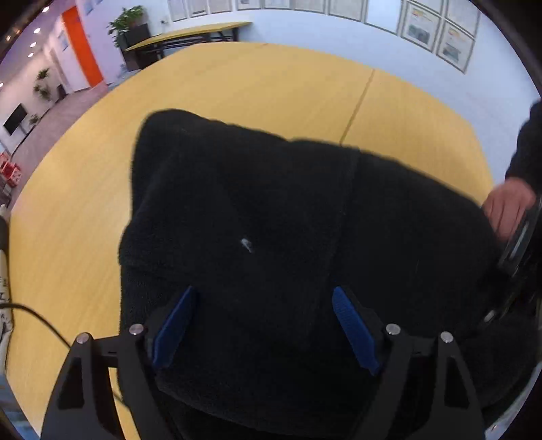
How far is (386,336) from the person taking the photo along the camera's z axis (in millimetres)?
68

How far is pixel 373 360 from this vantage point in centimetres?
6.1

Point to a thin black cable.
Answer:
(45,321)

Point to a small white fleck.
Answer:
(246,244)

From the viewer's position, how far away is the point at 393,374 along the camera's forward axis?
0.046 m

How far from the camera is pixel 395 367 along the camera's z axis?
4.9cm

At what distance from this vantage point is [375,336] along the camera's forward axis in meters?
0.071

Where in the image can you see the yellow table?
[254, 88]

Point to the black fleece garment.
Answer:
(271, 220)

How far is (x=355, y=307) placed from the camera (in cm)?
9.5
